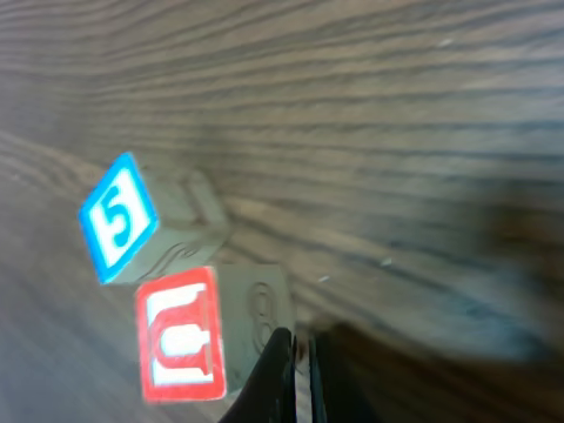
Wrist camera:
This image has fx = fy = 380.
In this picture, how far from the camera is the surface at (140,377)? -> 15.0 centimetres
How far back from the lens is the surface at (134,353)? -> 15.4 centimetres
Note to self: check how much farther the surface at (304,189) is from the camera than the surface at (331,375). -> 4.5 centimetres
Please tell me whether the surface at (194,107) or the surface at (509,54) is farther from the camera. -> The surface at (194,107)
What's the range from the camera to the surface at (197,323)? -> 9.3 centimetres
